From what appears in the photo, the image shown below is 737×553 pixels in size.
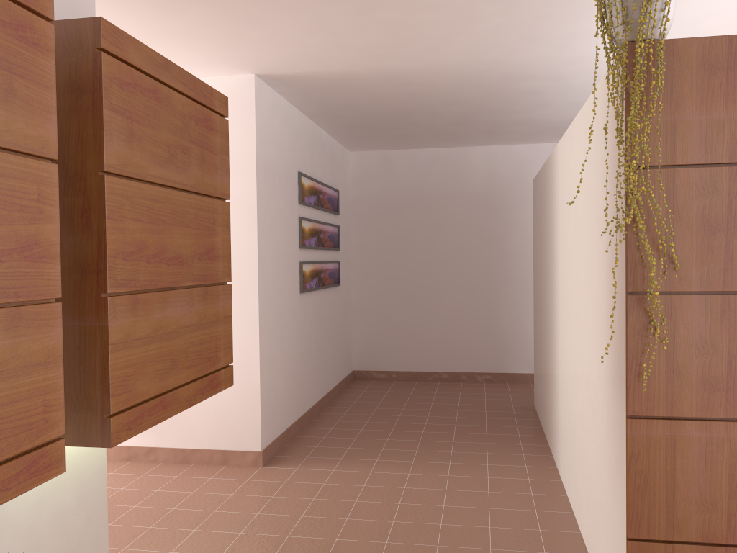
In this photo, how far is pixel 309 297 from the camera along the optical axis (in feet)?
17.3

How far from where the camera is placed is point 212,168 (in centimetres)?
248

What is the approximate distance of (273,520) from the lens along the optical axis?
10.6ft

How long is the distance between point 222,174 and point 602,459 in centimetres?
188

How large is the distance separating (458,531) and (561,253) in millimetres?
1634

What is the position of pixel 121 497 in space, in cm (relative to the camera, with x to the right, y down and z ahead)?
(-138, 124, 358)

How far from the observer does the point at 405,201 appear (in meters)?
6.89

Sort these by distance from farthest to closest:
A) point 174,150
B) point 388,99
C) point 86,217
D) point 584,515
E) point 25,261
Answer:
point 388,99 → point 584,515 → point 174,150 → point 86,217 → point 25,261

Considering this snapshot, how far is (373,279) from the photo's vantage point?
6977mm

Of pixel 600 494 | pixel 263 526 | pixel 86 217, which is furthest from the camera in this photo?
pixel 263 526

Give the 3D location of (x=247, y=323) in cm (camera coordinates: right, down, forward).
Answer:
(-77, 30, 408)

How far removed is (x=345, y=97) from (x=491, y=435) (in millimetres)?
2707

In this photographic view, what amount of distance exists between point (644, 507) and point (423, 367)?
16.0 ft

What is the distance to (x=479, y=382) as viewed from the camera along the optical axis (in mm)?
6752

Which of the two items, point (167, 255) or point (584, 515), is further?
point (584, 515)

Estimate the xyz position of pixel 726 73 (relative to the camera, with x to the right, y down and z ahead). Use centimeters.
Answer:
(111, -63, 198)

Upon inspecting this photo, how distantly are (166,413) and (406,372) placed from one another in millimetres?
4981

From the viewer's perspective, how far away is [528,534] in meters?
3.04

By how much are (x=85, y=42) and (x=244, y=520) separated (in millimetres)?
2407

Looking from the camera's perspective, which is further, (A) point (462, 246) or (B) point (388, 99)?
(A) point (462, 246)

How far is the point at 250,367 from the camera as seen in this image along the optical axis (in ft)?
13.4

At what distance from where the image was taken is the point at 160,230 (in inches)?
81.6
